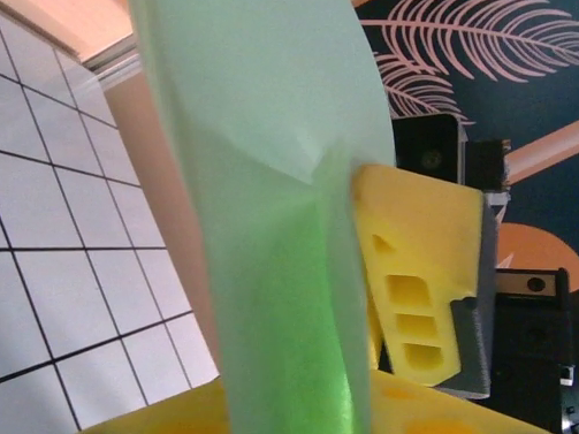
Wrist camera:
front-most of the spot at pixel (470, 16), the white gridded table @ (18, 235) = white gridded table @ (18, 235)
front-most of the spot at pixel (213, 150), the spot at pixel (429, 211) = spot at pixel (213, 150)
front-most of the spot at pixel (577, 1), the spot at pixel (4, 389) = spot at pixel (4, 389)
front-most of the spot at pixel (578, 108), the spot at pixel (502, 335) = spot at pixel (502, 335)
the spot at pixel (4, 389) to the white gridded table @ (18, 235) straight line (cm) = 13.9
